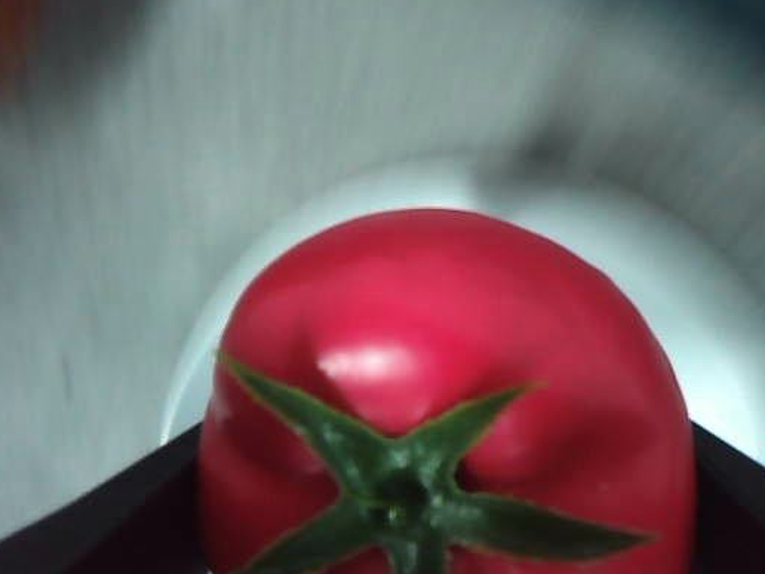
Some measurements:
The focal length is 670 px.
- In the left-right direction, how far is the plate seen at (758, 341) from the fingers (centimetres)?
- 8.7 centimeters right
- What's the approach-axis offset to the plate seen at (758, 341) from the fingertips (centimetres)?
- 6.1 centimeters
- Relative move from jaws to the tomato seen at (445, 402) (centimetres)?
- 0.1 centimeters left / 3.1 centimeters up / 4.0 centimeters back
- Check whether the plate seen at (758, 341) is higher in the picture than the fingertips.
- yes
